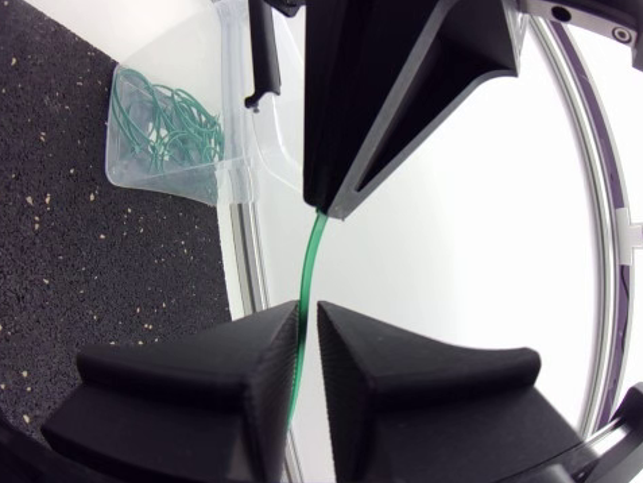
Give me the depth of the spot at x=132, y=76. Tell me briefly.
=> Depth: 0.218 m.
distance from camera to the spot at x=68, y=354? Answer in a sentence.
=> I'd say 0.160 m.
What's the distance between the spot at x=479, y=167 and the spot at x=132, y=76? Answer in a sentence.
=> It's about 0.566 m.
